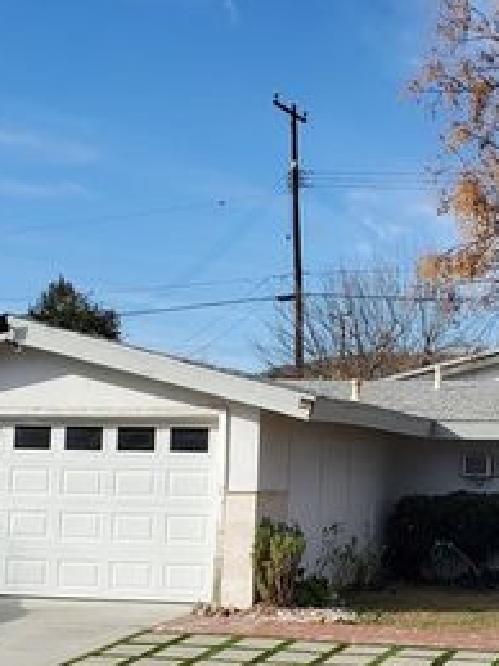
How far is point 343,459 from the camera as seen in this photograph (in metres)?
18.0

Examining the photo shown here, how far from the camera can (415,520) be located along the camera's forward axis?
19571mm

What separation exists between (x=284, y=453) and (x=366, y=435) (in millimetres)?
4124

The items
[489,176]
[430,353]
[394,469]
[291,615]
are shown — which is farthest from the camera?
[430,353]

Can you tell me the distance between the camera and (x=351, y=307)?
148ft

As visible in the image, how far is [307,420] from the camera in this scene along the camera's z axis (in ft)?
49.1

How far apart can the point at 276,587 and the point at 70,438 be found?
318 cm

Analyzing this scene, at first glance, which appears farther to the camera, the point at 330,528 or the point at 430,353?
the point at 430,353

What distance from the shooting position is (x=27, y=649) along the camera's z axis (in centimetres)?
1192

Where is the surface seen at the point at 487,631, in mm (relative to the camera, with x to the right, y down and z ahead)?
(2606, 3283, 13473)

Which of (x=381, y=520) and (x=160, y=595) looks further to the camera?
(x=381, y=520)

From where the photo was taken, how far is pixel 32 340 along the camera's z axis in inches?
609

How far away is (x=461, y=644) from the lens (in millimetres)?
12486

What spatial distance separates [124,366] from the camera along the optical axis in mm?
15061

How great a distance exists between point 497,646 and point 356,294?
3293 cm

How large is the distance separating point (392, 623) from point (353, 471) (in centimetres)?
478

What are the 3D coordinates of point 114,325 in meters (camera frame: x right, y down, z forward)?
(-4.02, -0.20, 38.71)

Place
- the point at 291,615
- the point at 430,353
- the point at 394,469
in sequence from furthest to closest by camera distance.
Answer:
the point at 430,353, the point at 394,469, the point at 291,615

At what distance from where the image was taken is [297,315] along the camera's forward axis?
36260 millimetres

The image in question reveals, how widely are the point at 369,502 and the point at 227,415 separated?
202 inches

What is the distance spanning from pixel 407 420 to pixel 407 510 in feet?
6.00

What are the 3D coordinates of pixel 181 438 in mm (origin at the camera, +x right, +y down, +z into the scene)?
(-804, 1274, 15221)
